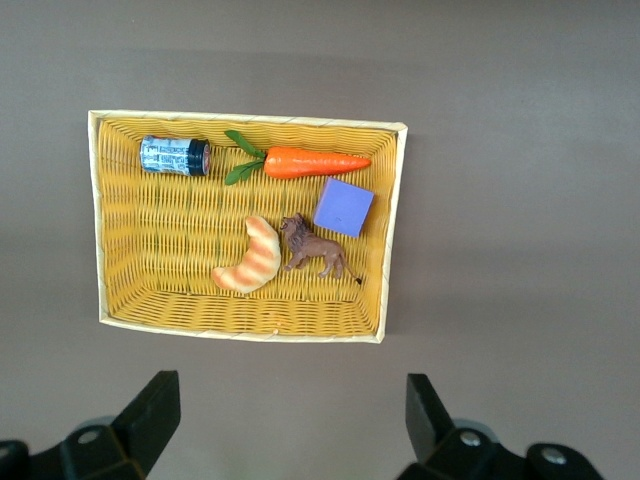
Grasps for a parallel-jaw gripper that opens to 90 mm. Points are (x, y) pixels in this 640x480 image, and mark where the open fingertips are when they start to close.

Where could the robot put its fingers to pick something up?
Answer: [[239, 250], [282, 276]]

